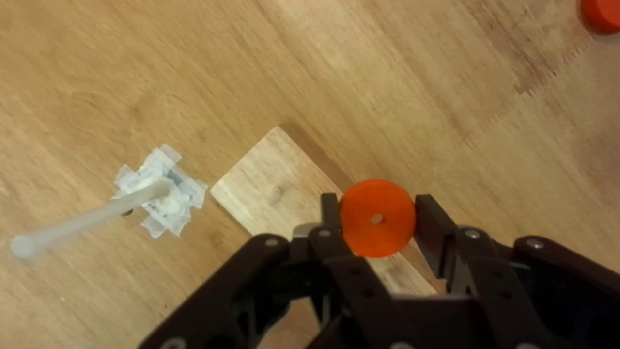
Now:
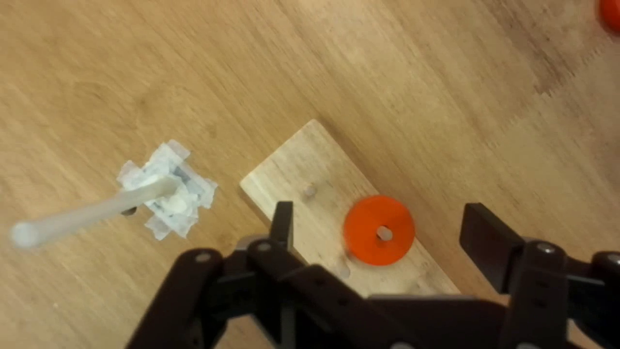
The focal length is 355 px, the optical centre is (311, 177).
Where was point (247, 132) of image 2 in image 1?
[235, 136]
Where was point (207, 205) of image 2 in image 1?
[198, 205]
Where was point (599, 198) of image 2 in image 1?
[580, 194]
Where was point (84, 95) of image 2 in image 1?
[81, 104]
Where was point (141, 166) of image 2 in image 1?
[136, 170]
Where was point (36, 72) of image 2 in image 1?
[36, 84]
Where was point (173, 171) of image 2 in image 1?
[166, 174]
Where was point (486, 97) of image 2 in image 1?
[467, 98]
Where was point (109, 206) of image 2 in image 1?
[102, 213]
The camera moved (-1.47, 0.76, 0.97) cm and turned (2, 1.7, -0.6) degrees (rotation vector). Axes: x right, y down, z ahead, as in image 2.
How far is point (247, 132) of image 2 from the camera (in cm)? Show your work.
In image 1: (235, 136)
Lens distortion: small
Without the rotation = (235, 136) rotated by (-2, -1.7, 0.6) degrees = (225, 147)
Disparity in x = 225 - 247 = -22 px
Pixels from centre = 225 - 311 = -86 px
Depth = (focal length · move right - pixels from centre · move ahead) / disparity = (355 · (-1.47) - (-86) · 0.97) / (-22) = (-521.85 - (-83.42)) / (-22) = -438.43 / (-22) = 19.9 cm
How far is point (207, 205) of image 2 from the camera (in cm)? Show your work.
In image 1: (198, 205)
Lens distortion: small
Without the rotation = (198, 205) rotated by (-2, -1.7, 0.6) degrees = (186, 217)
Disparity in x = 186 - 207 = -21 px
Pixels from centre = 186 - 311 = -125 px
Depth = (focal length · move right - pixels from centre · move ahead) / disparity = (355 · (-1.47) - (-125) · 0.97) / (-21) = (-521.85 - (-121.25)) / (-21) = -400.6 / (-21) = 19.1 cm
